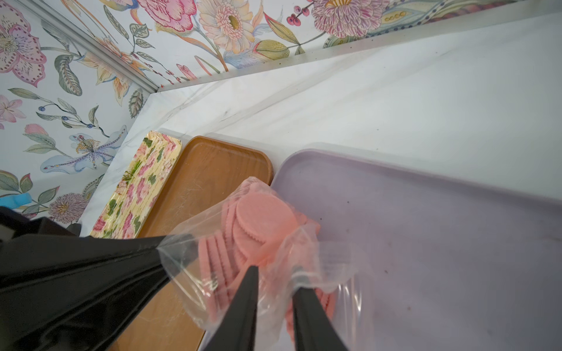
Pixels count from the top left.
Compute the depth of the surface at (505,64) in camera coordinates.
roughly 14.8 centimetres
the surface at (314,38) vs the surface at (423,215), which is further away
the surface at (314,38)
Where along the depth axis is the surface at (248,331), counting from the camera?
roughly 6.2 centimetres
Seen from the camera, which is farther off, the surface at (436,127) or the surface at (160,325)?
the surface at (160,325)
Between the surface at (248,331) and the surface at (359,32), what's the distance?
roughly 31.1 centimetres
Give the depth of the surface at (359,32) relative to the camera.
roughly 25.5 centimetres
